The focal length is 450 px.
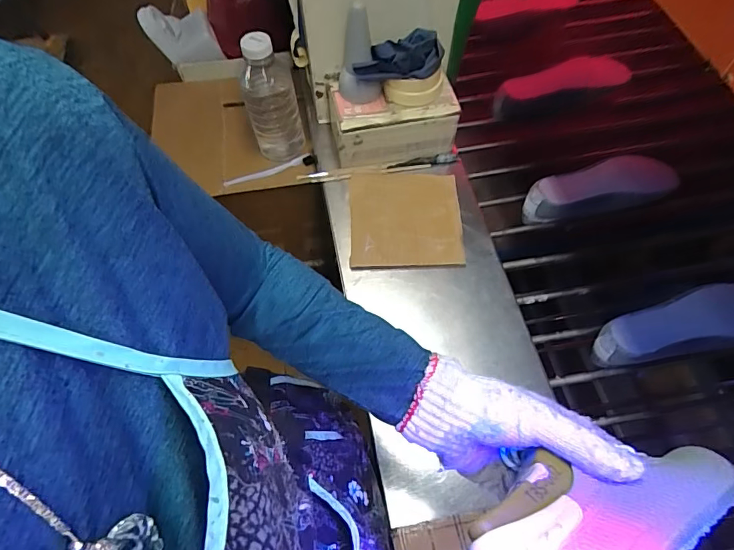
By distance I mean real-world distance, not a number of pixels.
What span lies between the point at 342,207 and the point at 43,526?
66.8 centimetres

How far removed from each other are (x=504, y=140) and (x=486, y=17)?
1.218 feet

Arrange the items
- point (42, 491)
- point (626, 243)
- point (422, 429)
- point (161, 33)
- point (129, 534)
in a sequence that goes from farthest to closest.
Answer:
point (161, 33) → point (626, 243) → point (422, 429) → point (129, 534) → point (42, 491)

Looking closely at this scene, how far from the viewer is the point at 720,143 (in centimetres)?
98.2

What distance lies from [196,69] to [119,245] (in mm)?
993

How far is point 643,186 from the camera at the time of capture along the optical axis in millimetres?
765

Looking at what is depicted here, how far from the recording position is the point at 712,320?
2.090 feet

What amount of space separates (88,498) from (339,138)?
646 mm

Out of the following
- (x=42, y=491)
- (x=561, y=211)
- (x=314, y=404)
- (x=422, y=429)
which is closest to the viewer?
(x=42, y=491)

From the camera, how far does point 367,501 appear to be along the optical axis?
41.8 cm

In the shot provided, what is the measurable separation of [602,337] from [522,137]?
44.1cm

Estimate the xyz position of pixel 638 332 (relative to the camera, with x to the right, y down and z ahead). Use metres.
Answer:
(0.377, 0.081, 0.633)

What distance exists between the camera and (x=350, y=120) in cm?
70.5

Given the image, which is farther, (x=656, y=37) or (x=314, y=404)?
(x=656, y=37)

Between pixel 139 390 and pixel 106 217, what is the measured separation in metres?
0.068

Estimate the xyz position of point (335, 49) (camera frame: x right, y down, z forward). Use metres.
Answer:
(-0.074, -0.526, 1.071)

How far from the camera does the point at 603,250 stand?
846 mm

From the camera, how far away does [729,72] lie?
31.0 cm

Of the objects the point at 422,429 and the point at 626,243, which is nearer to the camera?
the point at 422,429

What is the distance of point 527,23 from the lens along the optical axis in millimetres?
1071

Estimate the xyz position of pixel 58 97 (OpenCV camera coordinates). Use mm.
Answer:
(-108, -62, 158)

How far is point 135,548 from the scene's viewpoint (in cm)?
15.3

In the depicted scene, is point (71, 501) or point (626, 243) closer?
point (71, 501)
